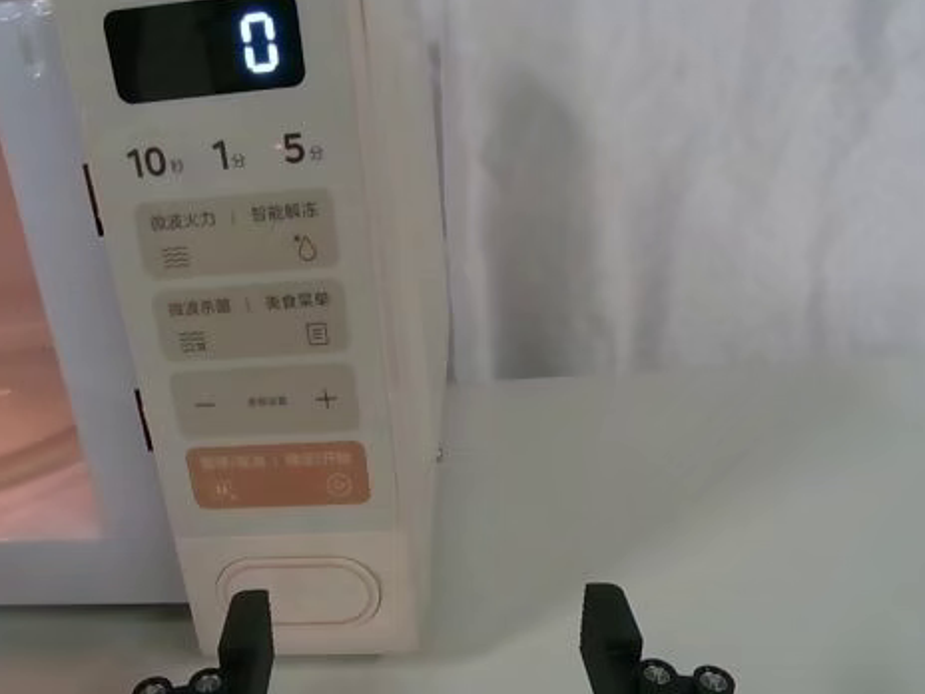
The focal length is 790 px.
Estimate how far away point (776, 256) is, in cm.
55.5
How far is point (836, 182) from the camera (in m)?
0.54
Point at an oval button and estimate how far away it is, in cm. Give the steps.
Position in the image: (313, 593)
Opposite edges: (220, 591), (379, 591)
Apparent size = 379 - 220 = 159 px
Actual size ≈ 5.6 cm
Distance from the camera = focal length * actual size / apparent size = 790 * 5.6 / 159 = 27.8 cm
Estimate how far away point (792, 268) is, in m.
0.56
